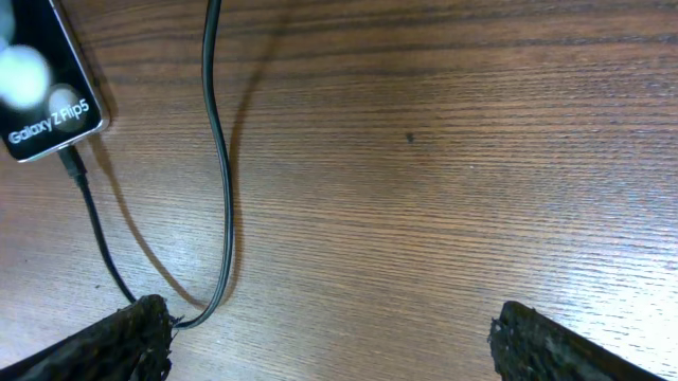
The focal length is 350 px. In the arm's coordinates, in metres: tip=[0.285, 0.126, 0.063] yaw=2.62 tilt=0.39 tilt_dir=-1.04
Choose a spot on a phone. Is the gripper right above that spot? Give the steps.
Phone: at (53, 110)
Where the gripper would land: (389, 229)
Gap right in the image ≈ -0.209 m
Gap up in the image ≈ 0.054 m
Image right, in the arm's axes = (cos(yaw), sin(yaw)) = (cos(2.62), sin(2.62)) = (-0.867, 0.498)
Image up, in the arm's axes = (-sin(yaw), cos(yaw)) = (-0.498, -0.867)
Move = gap right × image right + gap up × image up = -0.209 × (-0.867, 0.498) + 0.054 × (-0.498, -0.867) = (0.154, -0.151) m
Target = tip + move = (0.285, 0.126) + (0.154, -0.151) = (0.439, -0.025) m
Length of the move = √(0.154² + (-0.151)²) = 0.216 m
Lined up (within 0.02 m)? 0.216 ≥ 0.02, so no
